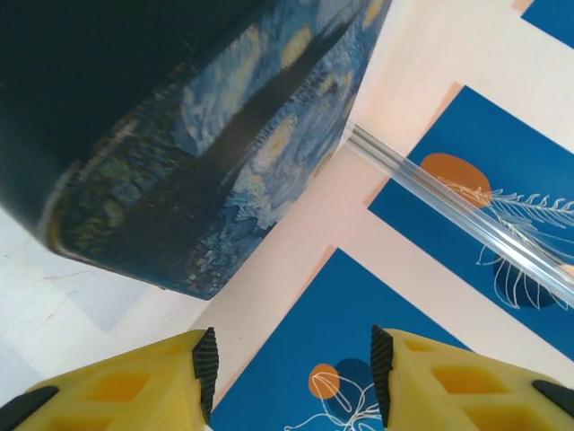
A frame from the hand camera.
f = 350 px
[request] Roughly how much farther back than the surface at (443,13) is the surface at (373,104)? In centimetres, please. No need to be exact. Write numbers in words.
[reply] Twenty-four centimetres
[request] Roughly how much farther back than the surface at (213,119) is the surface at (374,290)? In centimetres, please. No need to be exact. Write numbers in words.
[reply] Sixty-six centimetres
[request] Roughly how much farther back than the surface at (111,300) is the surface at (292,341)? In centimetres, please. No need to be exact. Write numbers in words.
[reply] Forty-one centimetres
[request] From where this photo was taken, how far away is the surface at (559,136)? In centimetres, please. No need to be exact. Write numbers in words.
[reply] Fifty-one centimetres
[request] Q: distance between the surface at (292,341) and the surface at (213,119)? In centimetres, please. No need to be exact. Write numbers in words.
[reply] Sixty-seven centimetres
